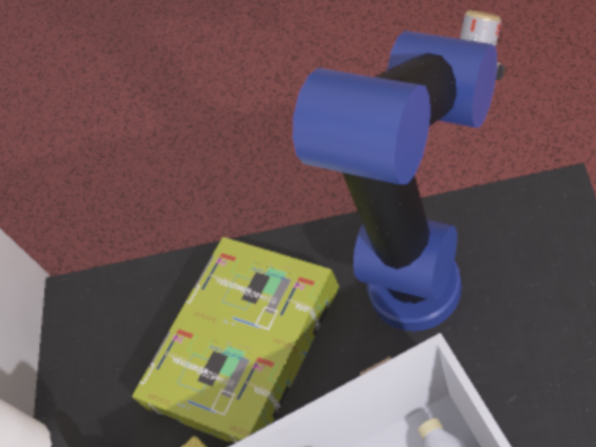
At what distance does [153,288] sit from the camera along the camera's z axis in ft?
4.22

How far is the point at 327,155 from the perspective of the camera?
0.82m

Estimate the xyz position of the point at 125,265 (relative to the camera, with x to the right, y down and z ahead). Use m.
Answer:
(-0.279, 0.068, 1.327)

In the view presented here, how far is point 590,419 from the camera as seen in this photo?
1000mm

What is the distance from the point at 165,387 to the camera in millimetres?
1123

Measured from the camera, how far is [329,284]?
1.17 m

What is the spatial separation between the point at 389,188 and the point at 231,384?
394mm

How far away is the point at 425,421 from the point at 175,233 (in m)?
1.61

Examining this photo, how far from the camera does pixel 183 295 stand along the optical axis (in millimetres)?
1267

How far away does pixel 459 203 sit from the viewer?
4.038 feet

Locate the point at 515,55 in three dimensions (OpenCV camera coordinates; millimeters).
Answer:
(711, -550, 2600)

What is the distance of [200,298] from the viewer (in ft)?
3.90
